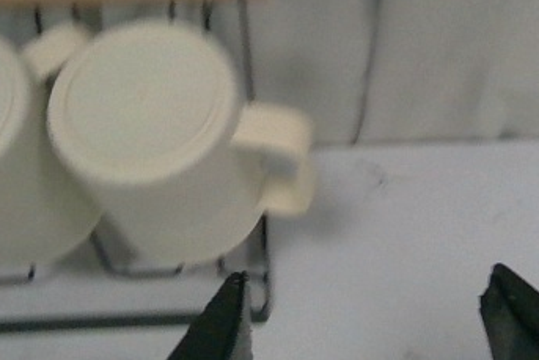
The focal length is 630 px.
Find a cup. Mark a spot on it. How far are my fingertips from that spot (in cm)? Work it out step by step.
Where the fingertips would meet: pixel (337, 281), depth ≈ 10.0 cm
Cup: pixel (184, 161), depth ≈ 24.2 cm
Ahead = object depth - fingertip depth = 24.2 - 10.0 = 14.2 cm
Right of the fingertips ≈ -4.8 cm
Down from the fingertips ≈ -1.5 cm
Total distance = √(ahead² + right² + down²) = √(14.2² + (-4.8)² + (-1.5)²) = 15.1 cm
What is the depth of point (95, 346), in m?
0.35
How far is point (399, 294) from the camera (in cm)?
38.0
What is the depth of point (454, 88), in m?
0.41
